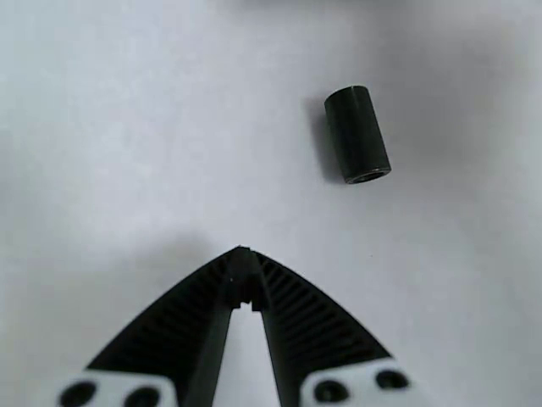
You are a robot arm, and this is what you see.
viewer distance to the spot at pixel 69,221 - 6.2 inches.
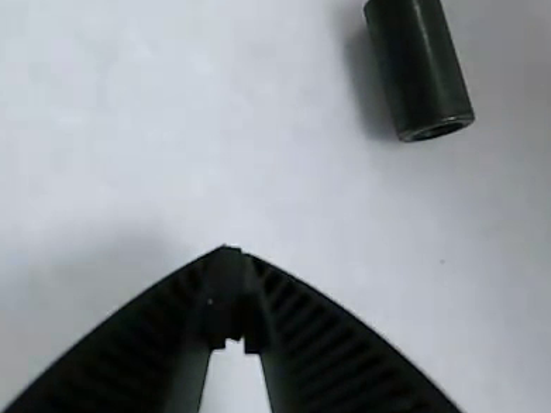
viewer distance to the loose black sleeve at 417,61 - 5.6 inches.
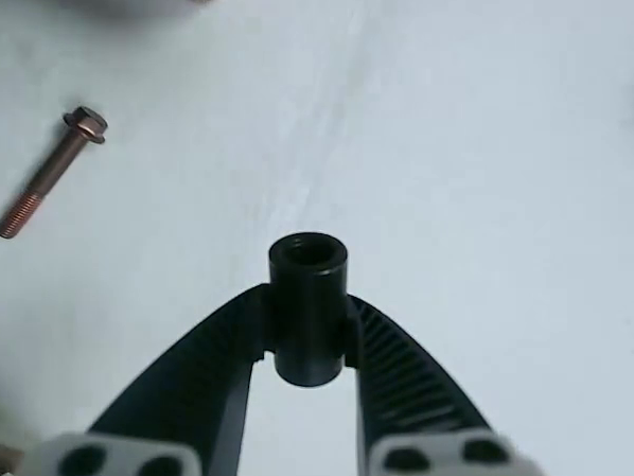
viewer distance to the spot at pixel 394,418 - 3.4 inches.
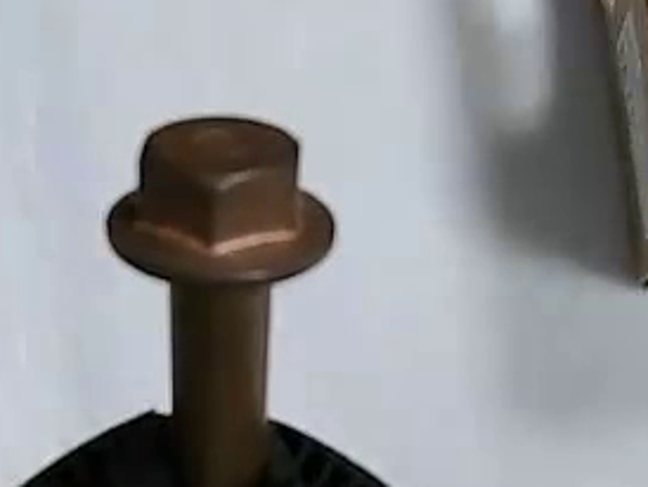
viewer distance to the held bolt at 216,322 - 4.2 inches.
